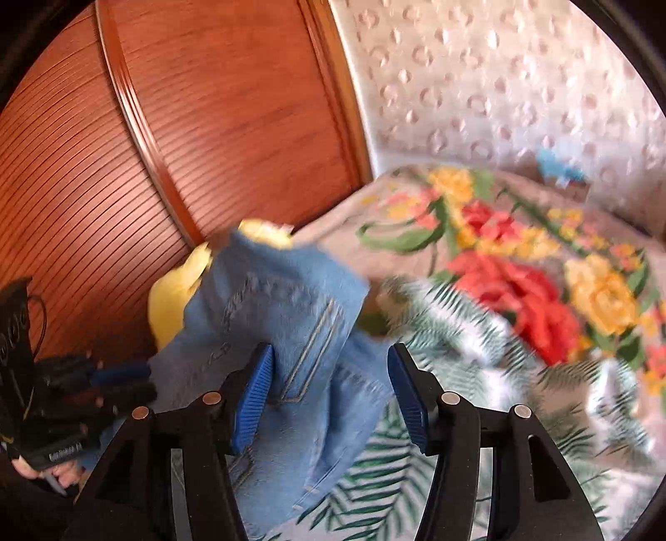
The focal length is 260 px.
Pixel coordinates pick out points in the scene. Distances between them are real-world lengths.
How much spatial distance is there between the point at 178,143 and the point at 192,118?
0.235ft

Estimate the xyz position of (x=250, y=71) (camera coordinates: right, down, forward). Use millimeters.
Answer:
(-205, -581, 506)

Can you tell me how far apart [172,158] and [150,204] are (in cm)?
10.7

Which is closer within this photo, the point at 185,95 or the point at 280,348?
the point at 280,348

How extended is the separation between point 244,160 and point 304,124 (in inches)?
10.09

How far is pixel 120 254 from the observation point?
0.436m

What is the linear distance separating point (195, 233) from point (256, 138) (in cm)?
29.7

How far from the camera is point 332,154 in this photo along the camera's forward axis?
84.9cm

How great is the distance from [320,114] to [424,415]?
36.30 inches

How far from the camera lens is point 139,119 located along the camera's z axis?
0.355 m

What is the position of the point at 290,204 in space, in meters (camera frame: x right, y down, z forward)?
(-0.112, -0.262, 0.771)

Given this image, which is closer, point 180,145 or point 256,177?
point 180,145

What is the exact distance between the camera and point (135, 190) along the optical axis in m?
0.427

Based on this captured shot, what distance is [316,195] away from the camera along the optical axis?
848 mm

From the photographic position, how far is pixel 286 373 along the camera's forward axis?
119 mm

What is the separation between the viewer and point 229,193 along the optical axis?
595 mm

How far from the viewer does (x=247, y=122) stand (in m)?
0.563

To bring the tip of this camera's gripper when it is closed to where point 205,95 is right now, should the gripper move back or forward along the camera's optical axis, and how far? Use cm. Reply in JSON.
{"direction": "forward", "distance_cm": 31.9}

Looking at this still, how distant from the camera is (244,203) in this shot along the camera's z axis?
64.0 cm

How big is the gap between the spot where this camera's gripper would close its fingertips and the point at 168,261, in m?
0.553

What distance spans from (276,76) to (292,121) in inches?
6.22

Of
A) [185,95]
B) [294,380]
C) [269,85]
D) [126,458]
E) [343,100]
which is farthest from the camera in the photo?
[343,100]

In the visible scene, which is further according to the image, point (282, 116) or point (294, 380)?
point (282, 116)

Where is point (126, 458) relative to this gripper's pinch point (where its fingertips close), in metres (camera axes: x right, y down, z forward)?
(-0.063, 0.015, -0.077)

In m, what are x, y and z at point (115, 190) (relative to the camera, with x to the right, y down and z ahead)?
(-0.437, -0.207, 0.393)

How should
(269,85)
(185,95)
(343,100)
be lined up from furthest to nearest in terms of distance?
(343,100)
(269,85)
(185,95)
